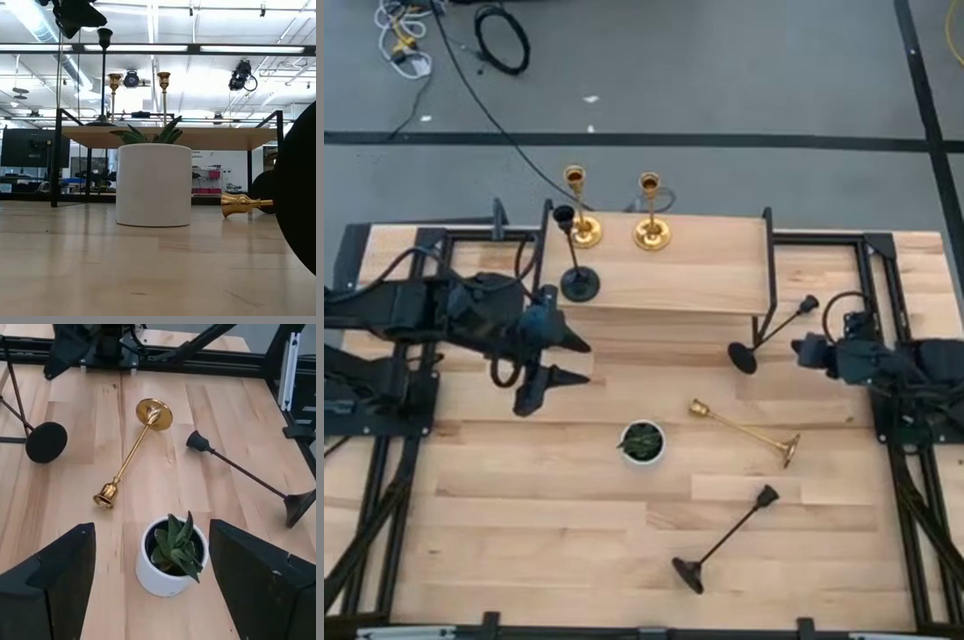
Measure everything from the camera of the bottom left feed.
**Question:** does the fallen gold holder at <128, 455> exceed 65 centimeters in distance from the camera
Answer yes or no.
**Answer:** no

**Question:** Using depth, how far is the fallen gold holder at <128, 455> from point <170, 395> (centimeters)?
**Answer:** Around 20.6 centimeters.

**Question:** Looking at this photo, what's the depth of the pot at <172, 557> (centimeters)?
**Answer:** It's about 30.6 centimeters away.

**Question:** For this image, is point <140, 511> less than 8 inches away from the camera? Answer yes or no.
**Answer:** no

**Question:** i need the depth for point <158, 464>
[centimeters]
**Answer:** I'd say 47.7 centimeters.

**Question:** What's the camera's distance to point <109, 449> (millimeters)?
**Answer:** The depth is 478 millimeters.

